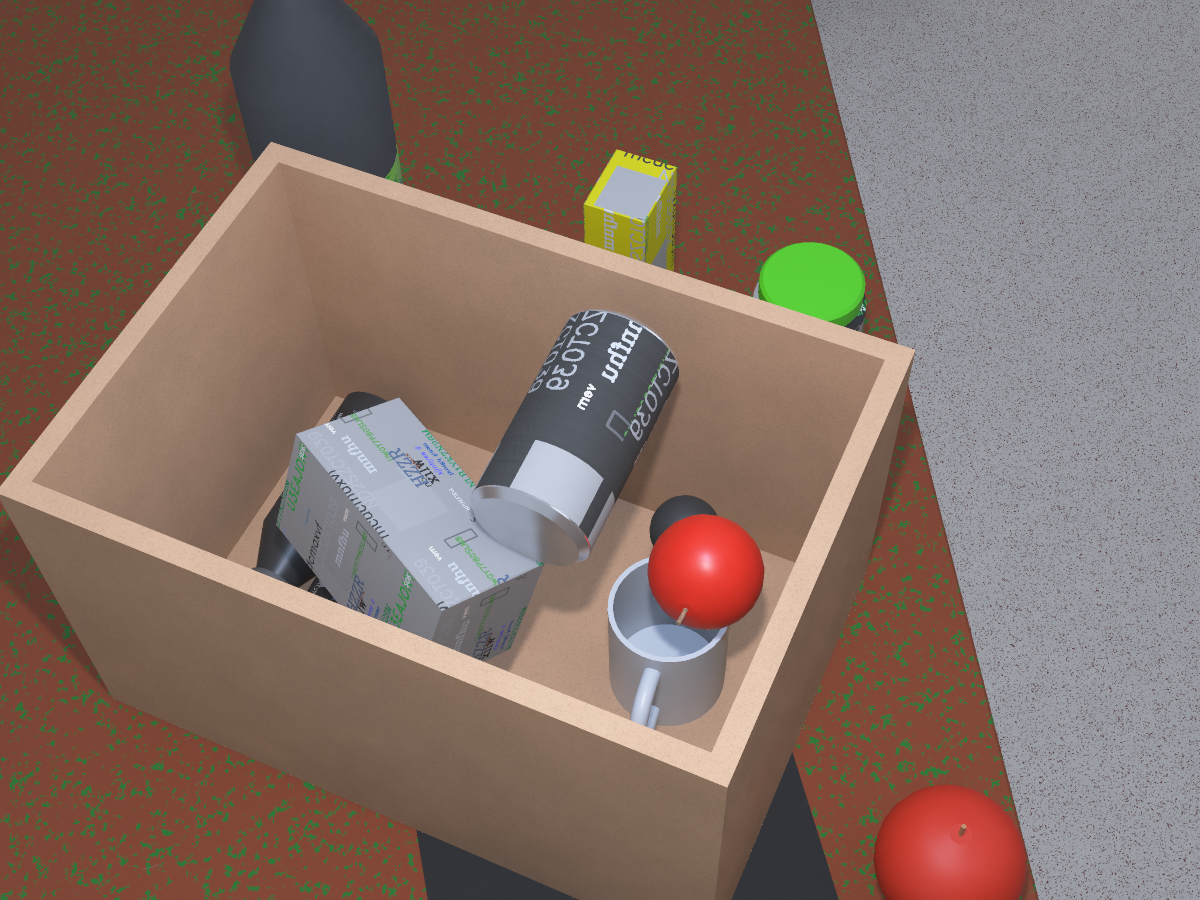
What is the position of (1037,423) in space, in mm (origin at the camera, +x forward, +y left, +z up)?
(2120, -563, 34)

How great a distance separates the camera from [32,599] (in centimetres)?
101.9

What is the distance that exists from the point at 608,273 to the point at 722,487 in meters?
0.176

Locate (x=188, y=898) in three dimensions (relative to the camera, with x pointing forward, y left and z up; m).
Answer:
(0.907, 0.227, -0.247)

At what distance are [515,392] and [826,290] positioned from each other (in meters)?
0.197

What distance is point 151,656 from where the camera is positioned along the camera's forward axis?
2.914 ft

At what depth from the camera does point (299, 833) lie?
928 mm

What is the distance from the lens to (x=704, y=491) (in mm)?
1001

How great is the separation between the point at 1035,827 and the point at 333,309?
1132 mm

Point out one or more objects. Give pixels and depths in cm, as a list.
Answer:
- can (576, 437): 80.9 cm
- mug (659, 677): 90.3 cm

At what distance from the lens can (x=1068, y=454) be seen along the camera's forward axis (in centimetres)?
209.1

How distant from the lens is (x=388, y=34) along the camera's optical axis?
1.314 meters

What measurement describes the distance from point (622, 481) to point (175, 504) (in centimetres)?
27.9

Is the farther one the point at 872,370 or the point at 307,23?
the point at 307,23

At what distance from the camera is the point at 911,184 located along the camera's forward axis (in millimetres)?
2367

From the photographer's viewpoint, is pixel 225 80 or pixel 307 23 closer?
pixel 307 23

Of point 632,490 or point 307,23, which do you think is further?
point 632,490

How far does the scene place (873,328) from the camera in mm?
1132
